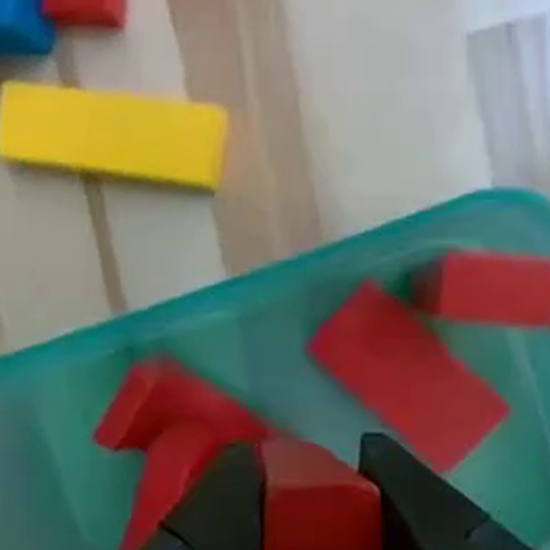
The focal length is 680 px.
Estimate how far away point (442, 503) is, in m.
0.081
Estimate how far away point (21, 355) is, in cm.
18.6
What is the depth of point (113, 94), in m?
0.216
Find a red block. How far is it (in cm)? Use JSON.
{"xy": [373, 344], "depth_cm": 20.6}
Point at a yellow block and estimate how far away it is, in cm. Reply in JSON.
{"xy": [96, 132], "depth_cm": 21.9}
